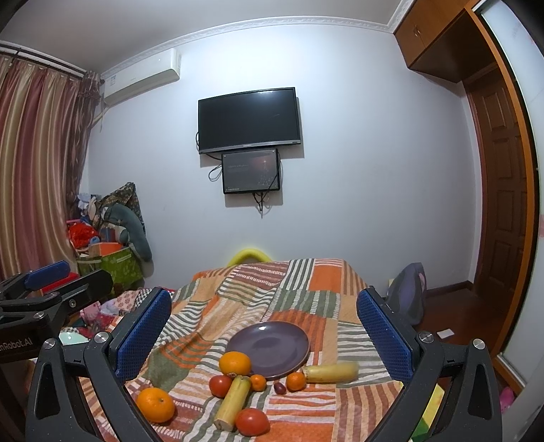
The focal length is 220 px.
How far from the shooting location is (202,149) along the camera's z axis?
146.5 cm

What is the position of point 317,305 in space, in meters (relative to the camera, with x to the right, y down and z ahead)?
(0.140, 0.254, 0.621)

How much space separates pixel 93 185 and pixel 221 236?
1.490 meters

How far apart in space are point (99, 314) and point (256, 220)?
1189 millimetres

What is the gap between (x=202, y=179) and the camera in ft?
5.128

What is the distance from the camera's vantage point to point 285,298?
684 mm

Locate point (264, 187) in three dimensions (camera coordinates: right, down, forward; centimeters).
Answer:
(-5.3, -22.4, 145.7)

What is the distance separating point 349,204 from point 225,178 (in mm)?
887

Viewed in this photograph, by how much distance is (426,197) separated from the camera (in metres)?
1.433

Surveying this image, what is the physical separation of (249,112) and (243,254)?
40.13 inches

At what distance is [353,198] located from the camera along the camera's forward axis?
1.490 meters

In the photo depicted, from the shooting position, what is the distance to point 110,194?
1.484 m

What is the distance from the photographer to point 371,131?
1420 millimetres

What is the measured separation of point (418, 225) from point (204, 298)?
5.285ft

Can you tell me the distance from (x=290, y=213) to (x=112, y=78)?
2.178 meters

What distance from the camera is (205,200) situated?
1.579 m

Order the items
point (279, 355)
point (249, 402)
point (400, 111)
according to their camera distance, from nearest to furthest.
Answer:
point (249, 402) → point (279, 355) → point (400, 111)

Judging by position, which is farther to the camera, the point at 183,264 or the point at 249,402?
the point at 183,264

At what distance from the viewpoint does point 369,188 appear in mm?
1471

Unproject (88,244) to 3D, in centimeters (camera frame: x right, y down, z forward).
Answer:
(-145.9, 16.9, 128.7)

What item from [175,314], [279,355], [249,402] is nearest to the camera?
[249,402]

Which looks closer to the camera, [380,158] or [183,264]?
[380,158]

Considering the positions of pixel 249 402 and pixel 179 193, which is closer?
pixel 249 402
